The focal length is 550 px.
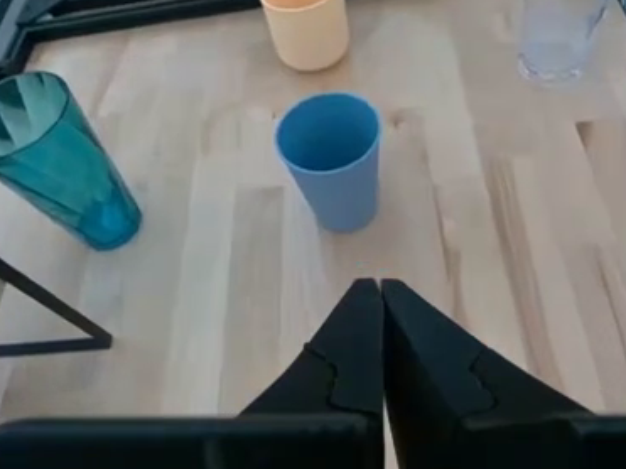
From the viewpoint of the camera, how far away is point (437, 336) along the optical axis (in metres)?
0.079

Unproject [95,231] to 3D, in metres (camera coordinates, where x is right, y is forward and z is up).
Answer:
(-0.196, 0.498, 0.003)

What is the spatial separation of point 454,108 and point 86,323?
39.0 cm

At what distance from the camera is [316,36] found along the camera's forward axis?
0.557 meters

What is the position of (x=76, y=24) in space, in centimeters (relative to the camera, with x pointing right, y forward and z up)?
(-30.9, 71.0, 27.5)

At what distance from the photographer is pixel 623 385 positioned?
38.2 centimetres

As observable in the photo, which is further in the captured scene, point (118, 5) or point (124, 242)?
point (118, 5)

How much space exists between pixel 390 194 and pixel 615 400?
0.241 meters

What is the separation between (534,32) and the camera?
1.893 ft

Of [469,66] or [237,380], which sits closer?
[237,380]

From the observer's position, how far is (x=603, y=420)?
3.6cm

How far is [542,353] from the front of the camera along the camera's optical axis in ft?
1.324

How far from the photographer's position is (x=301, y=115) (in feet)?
1.438

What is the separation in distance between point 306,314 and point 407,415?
0.374 metres

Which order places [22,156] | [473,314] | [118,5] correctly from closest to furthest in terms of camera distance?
[22,156], [473,314], [118,5]

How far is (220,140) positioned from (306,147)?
15.0cm

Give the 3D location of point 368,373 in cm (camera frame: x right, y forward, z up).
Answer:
(0.7, 6.8, -1.7)

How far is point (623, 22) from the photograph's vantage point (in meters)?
0.563

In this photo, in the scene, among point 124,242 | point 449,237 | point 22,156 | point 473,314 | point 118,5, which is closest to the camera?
point 22,156

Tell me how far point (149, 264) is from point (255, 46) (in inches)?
11.74

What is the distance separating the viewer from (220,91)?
24.24 inches

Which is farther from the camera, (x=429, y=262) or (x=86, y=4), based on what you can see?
(x=86, y=4)

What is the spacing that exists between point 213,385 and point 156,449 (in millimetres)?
421
